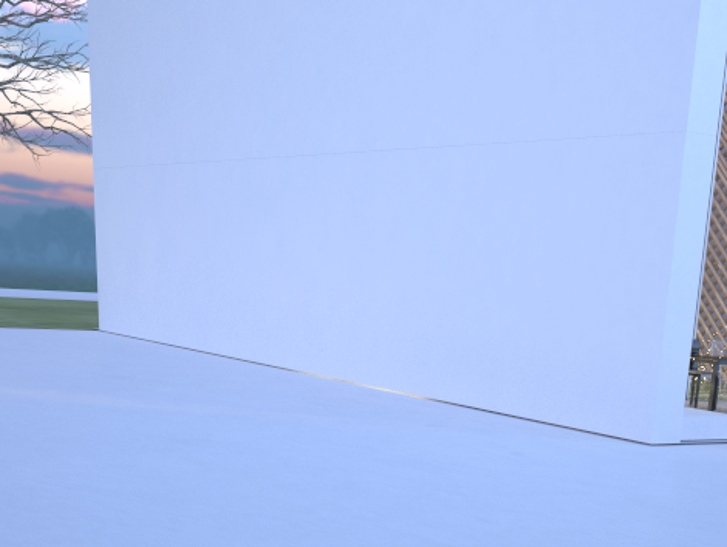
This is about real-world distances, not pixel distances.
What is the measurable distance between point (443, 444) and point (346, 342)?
2.98 metres

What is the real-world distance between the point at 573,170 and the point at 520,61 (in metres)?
0.73

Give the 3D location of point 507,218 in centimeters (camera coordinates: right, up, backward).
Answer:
(77, 28, -736)

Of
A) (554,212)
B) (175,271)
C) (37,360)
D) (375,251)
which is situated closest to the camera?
(554,212)

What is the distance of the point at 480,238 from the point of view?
756 cm

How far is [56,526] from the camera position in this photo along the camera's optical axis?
3630 millimetres

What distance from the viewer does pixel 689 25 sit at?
247 inches

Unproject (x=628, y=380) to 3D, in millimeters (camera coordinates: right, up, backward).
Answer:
(1298, -486, -6418)

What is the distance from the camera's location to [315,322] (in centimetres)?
918

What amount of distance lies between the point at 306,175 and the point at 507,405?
268 centimetres

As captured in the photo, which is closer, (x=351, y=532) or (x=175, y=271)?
(x=351, y=532)

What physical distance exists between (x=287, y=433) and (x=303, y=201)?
141 inches

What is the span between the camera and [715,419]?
6540 mm

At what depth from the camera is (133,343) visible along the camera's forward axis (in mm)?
11315

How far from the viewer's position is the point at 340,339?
29.1ft

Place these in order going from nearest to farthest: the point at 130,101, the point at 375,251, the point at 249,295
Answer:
the point at 375,251
the point at 249,295
the point at 130,101

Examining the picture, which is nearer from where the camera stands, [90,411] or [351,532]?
[351,532]

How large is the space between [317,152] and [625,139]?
3031 millimetres

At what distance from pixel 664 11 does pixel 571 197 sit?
94cm

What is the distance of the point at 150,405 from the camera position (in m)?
6.78

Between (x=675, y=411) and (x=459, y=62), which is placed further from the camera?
(x=459, y=62)

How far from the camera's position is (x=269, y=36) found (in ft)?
32.1

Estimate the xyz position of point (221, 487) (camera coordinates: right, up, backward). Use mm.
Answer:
(-491, -694, -4411)
